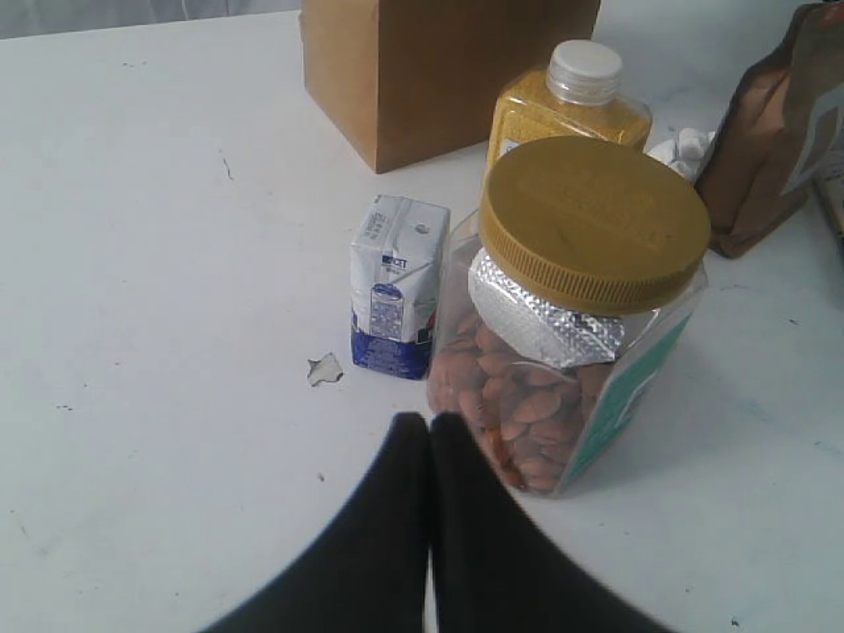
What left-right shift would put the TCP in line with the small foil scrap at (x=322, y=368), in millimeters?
Roughly 60 mm to the left for the small foil scrap at (x=322, y=368).
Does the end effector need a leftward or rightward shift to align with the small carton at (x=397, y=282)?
Left!
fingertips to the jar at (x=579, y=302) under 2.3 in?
No
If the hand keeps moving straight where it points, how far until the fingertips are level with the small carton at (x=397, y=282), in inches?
Approx. 8.1 in.
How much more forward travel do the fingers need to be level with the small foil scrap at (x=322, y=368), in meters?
0.242 m in the pointing direction.
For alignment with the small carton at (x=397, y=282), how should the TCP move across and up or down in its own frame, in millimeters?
To line the gripper up with the small carton at (x=397, y=282) in its own frame, it should move 13 mm to the left and 41 mm down.
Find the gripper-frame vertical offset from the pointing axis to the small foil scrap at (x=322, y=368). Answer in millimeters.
The gripper's vertical error to the small foil scrap at (x=322, y=368), expressed in its own frame, is 108 mm down.
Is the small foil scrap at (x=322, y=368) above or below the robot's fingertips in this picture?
The small foil scrap at (x=322, y=368) appears above the robot's fingertips in the picture.
